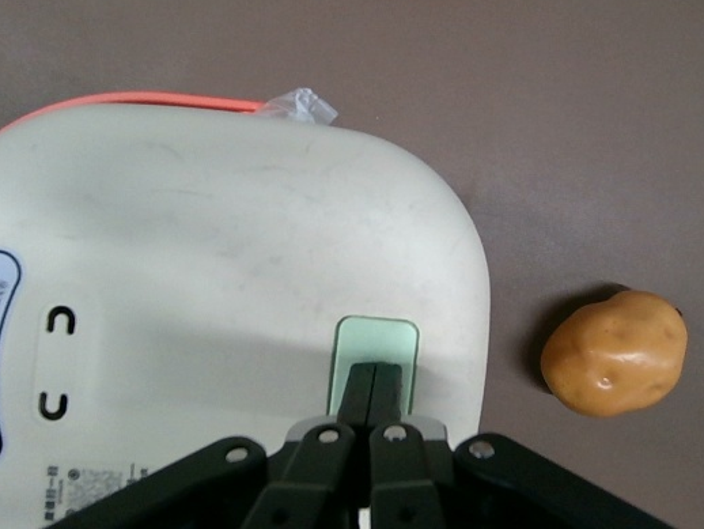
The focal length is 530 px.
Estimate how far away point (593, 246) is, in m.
0.353
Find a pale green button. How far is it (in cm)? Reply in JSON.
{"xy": [377, 339], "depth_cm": 15.9}
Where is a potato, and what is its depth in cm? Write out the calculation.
Position in the image: (614, 352)
Opposite edges: (545, 382), (687, 329)
Span in pixels = sqrt((687 - 545)^2 + (382 - 329)^2) = 152 px
Physical span ≈ 9.0 cm
Distance from the camera = focal length * physical span / span in pixels = 530 * 9.0 / 152 = 31.4 cm
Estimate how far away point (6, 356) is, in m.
0.153
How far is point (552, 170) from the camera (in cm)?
35.1
